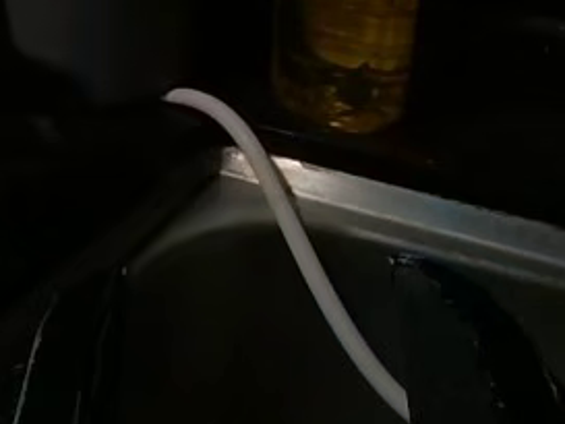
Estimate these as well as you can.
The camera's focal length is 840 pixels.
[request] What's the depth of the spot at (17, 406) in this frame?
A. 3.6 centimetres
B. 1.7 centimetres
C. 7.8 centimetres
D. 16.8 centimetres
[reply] C. 7.8 centimetres
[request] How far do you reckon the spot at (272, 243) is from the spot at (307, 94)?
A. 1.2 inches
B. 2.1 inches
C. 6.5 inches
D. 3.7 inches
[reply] D. 3.7 inches
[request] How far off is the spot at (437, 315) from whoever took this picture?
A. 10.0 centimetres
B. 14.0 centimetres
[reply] A. 10.0 centimetres
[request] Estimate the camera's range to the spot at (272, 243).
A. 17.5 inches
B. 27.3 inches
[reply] A. 17.5 inches
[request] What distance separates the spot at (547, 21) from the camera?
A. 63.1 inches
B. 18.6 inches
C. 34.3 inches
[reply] B. 18.6 inches
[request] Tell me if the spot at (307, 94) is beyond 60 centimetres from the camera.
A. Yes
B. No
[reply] B. No
